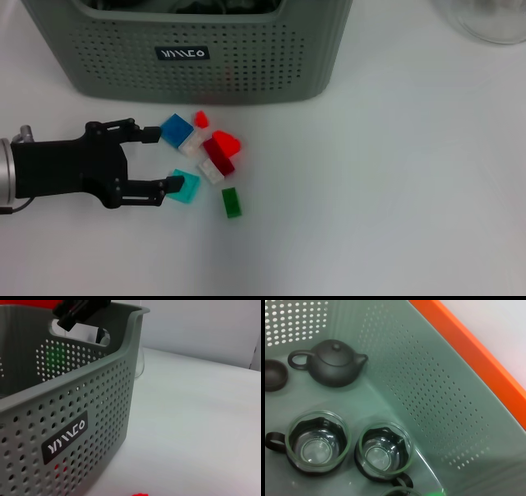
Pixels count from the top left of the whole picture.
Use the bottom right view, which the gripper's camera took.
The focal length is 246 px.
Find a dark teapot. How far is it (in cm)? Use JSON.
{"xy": [332, 368], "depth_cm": 36.8}
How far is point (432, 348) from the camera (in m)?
0.307
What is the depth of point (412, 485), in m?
0.342
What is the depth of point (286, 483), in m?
0.305
